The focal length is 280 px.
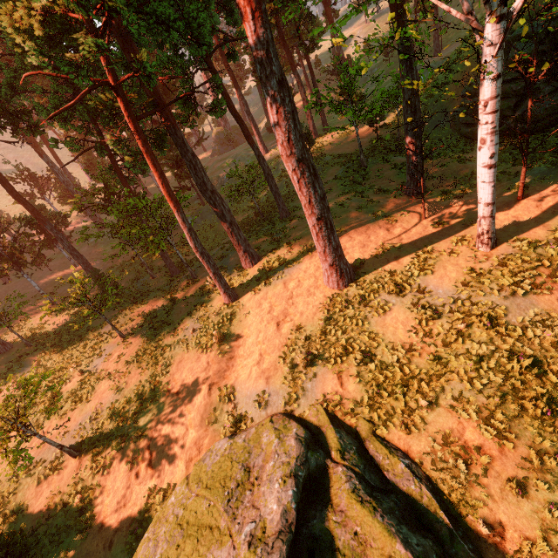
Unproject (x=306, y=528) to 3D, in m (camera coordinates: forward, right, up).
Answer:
(6.18, 0.61, -5.53)

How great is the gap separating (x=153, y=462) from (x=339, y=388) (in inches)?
325

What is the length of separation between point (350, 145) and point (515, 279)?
952 inches

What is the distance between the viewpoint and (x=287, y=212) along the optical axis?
72.7ft

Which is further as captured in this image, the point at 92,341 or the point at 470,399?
the point at 92,341

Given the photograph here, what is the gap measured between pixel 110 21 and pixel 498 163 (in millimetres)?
21447

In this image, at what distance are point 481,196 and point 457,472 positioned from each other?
9570 mm

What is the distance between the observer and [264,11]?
329 inches

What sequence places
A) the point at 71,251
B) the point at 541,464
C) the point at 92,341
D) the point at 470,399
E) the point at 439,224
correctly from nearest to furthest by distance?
the point at 541,464 < the point at 470,399 < the point at 439,224 < the point at 92,341 < the point at 71,251

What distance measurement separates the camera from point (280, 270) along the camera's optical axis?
16.9 metres

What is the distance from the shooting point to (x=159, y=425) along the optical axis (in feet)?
40.9

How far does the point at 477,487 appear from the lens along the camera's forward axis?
6.75 metres

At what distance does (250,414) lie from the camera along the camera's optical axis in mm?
11133

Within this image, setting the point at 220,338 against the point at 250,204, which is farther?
the point at 250,204

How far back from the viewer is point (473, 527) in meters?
6.25

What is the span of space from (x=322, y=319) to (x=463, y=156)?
16.2 metres

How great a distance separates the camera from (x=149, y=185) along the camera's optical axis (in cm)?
5769

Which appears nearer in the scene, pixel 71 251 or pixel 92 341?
pixel 92 341

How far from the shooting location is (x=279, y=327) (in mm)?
13672

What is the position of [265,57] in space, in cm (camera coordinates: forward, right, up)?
(879, -43, 699)

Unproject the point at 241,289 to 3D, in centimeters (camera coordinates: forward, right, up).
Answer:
(1766, -240, -69)

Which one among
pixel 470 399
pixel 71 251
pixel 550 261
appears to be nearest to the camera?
pixel 470 399

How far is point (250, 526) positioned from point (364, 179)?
72.5ft
